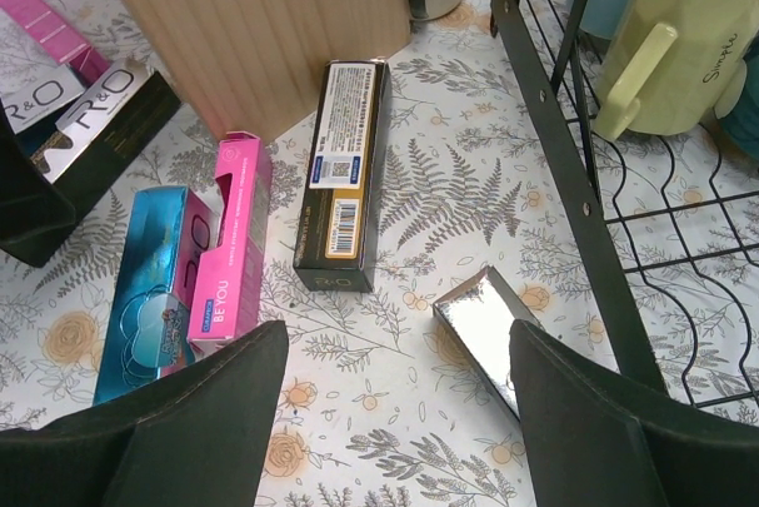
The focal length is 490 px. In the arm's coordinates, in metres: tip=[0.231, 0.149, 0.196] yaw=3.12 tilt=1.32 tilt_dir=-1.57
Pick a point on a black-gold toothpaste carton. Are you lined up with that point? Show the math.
Black-gold toothpaste carton: pixel (338, 230)
Spot straight below the gripper: (426, 421)
Gap right in the image ≈ -0.056 m
Gap up in the image ≈ 0.117 m
Image right, in the arm's axes = (cos(yaw), sin(yaw)) = (cos(3.12), sin(3.12)) = (-1.000, 0.022)
Image up, in the arm's axes = (-sin(yaw), cos(yaw)) = (-0.022, -1.000)
Move = gap right × image right + gap up × image up = -0.056 × (-1.000, 0.022) + 0.117 × (-0.022, -1.000) = (0.053, -0.118) m
Target = tip + move = (0.231, 0.149) + (0.053, -0.118) = (0.284, 0.031) m
Length of the move = √(0.053² + (-0.118)²) = 0.129 m
Lined up (within 0.02 m)? 0.129 ≥ 0.02, so no
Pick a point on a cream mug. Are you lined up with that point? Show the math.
Cream mug: pixel (693, 18)
Spot straight below the gripper: (426, 421)
Gap right in the image ≈ 0.164 m
Gap up in the image ≈ 0.204 m
Image right, in the arm's axes = (cos(yaw), sin(yaw)) = (cos(3.12), sin(3.12)) = (-1.000, 0.022)
Image up, in the arm's axes = (-sin(yaw), cos(yaw)) = (-0.022, -1.000)
Move = gap right × image right + gap up × image up = 0.164 × (-1.000, 0.022) + 0.204 × (-0.022, -1.000) = (-0.168, -0.200) m
Target = tip + move = (0.231, 0.149) + (-0.168, -0.200) = (0.063, -0.051) m
Length of the move = √((-0.168)² + (-0.200)²) = 0.261 m
Lined up (within 0.02 m)? 0.261 ≥ 0.02, so no
